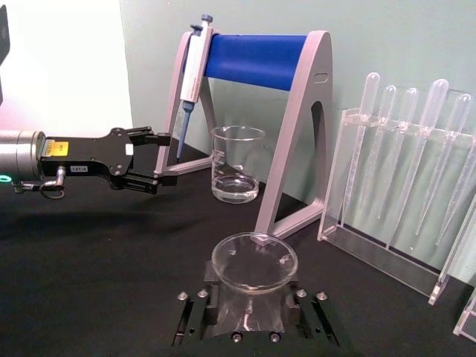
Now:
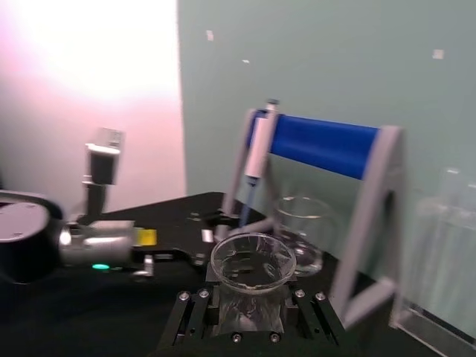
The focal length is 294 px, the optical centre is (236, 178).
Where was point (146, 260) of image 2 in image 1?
[59, 172]
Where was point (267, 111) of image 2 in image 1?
[201, 29]
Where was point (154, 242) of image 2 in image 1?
[66, 153]
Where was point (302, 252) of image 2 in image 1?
[240, 182]
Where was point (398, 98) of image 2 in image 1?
[332, 12]
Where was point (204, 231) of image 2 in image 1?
[127, 145]
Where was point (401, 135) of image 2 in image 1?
[328, 41]
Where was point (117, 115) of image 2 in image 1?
[46, 49]
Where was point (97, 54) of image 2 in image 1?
out of view
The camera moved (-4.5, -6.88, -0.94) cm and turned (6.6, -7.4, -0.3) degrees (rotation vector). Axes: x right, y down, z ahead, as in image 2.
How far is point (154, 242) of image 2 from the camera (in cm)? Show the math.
In image 1: (66, 153)
Lens distortion: small
With the camera's turn undone = (66, 153) rotated by (-6.6, 7.4, 0.3) degrees = (114, 187)
Parallax in y = 187 - 242 = -55 px
Pixels from centre = 187 - 178 = 9 px
Depth = (focal length × move down - pixels from centre × move ahead) / parallax = (294 × (-6.88) - 9 × (-0.94)) / (-55) = (-2022.72 - (-8.46)) / (-55) = -2014.26 / (-55) = 36.6 cm
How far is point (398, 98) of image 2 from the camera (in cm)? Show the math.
In image 1: (332, 12)
Lens distortion: small
With the camera's turn undone = (332, 12) rotated by (-6.6, 7.4, 0.3) degrees = (370, 48)
Parallax in y = 48 - 98 = -50 px
Pixels from centre = 48 - 178 = -130 px
Depth = (focal length × move down - pixels from centre × move ahead) / parallax = (294 × (-6.88) - (-130) × (-0.94)) / (-50) = (-2022.72 - 122.2) / (-50) = -2144.92 / (-50) = 42.9 cm
